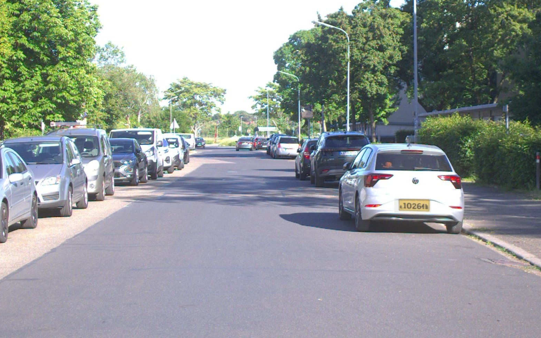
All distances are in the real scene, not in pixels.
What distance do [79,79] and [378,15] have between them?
3486cm

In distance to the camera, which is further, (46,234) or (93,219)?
(93,219)

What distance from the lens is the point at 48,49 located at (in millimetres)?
48230

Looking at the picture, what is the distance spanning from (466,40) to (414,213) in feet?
197

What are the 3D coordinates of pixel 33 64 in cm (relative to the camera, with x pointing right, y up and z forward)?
(-980, 430, 4885)

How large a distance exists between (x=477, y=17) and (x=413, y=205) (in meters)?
62.8

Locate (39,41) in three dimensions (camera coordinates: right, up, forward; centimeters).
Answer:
(-934, 510, 4779)

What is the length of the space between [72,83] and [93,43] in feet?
6.32

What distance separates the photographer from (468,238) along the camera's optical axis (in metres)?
18.7

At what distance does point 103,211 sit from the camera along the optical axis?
24.3 meters

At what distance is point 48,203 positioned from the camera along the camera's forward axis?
22173mm

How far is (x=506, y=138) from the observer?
31.7 m

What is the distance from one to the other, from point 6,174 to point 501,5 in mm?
58244

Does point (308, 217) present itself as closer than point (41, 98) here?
Yes

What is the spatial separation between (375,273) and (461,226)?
18.8 ft

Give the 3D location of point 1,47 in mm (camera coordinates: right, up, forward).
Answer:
(-9419, 4226, 41366)

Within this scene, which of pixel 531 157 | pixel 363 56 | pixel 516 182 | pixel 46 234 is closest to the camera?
pixel 46 234

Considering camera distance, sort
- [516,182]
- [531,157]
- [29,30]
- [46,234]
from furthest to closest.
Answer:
[29,30]
[516,182]
[531,157]
[46,234]

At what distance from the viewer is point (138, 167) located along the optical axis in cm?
3763

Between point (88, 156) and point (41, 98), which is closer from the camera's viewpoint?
point (88, 156)

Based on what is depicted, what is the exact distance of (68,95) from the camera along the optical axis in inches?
1904

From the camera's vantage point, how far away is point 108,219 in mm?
21917

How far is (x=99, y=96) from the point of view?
160ft
